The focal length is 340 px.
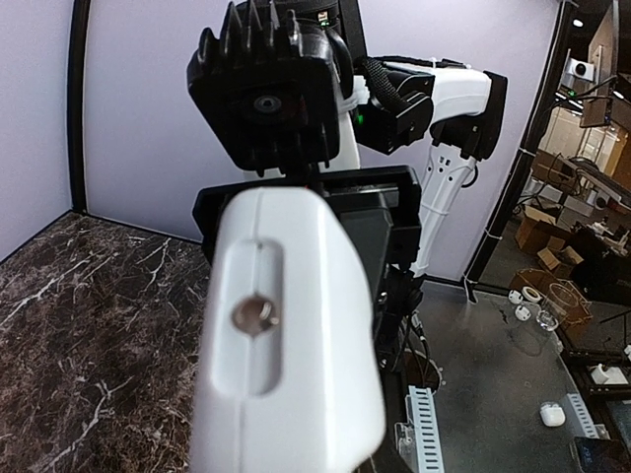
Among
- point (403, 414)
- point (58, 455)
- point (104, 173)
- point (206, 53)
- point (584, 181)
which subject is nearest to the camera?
point (206, 53)

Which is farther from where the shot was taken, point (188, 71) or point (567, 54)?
point (567, 54)

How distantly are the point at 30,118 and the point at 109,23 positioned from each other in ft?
0.90

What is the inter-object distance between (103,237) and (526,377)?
36.25 inches

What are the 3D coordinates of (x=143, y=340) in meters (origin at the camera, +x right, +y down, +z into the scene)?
(-0.248, 0.155, 0.455)

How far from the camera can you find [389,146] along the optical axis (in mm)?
231

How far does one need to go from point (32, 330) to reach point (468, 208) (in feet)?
2.83

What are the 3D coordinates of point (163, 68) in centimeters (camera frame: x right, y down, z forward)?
(-30.4, -35.8, 60.9)

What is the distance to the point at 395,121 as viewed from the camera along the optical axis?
213 mm

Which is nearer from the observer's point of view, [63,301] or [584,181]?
[63,301]

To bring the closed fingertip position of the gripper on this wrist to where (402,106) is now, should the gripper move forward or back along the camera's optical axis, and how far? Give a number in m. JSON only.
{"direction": "forward", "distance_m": 0.120}

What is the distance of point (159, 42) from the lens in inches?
22.90

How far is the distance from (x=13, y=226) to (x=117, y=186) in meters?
0.29

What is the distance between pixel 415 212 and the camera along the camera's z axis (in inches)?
5.85

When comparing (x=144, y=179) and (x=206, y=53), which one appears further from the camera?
(x=144, y=179)

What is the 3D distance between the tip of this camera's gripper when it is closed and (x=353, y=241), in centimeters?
6.1

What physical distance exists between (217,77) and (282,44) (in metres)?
0.02

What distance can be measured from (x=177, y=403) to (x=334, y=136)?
1.344 feet

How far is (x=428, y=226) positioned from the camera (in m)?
0.46

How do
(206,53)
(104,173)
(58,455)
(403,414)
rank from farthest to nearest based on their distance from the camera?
(104,173), (403,414), (58,455), (206,53)

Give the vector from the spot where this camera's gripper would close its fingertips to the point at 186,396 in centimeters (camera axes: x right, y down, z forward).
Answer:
(-16.2, 15.7, 30.4)

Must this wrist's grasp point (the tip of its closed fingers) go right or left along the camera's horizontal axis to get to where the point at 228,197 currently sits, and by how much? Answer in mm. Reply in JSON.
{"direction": "left", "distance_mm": 37}

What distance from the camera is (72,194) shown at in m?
0.75

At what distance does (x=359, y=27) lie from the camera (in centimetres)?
18.6

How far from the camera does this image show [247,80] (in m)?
0.08

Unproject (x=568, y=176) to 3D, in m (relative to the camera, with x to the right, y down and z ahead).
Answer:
(0.599, -0.140, 0.608)

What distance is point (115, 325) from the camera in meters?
0.46
